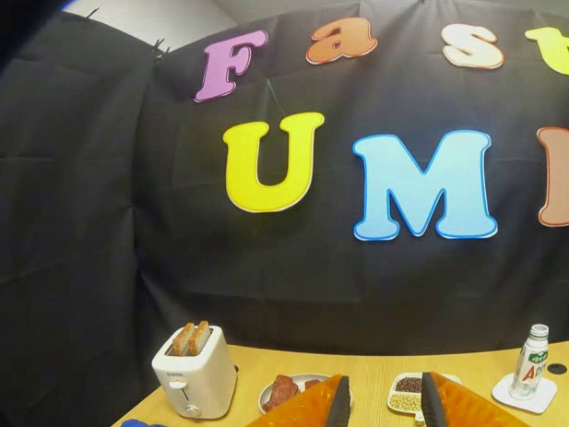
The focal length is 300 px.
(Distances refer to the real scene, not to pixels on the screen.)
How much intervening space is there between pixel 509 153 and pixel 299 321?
2.477 ft

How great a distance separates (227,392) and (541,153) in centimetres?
101.0

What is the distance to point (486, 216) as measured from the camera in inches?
23.74

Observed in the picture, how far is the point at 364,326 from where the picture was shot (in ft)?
2.274

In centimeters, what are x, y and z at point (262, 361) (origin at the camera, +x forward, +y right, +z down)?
(70.8, -8.5, 43.2)

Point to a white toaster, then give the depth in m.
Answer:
(194, 372), 0.460 m

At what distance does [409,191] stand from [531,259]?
0.382 m

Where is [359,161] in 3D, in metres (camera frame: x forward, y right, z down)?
(0.730, 0.178, -0.150)

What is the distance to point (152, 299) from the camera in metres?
1.028

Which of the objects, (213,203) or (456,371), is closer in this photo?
(456,371)

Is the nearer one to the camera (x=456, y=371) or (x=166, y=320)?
(x=456, y=371)

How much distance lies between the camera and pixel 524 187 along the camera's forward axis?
577 mm

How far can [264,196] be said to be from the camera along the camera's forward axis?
82.0 centimetres

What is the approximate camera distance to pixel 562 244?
1.753ft

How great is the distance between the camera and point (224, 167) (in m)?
0.889

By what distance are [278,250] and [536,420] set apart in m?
0.753

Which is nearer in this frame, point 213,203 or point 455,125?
point 455,125

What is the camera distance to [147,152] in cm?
103.8
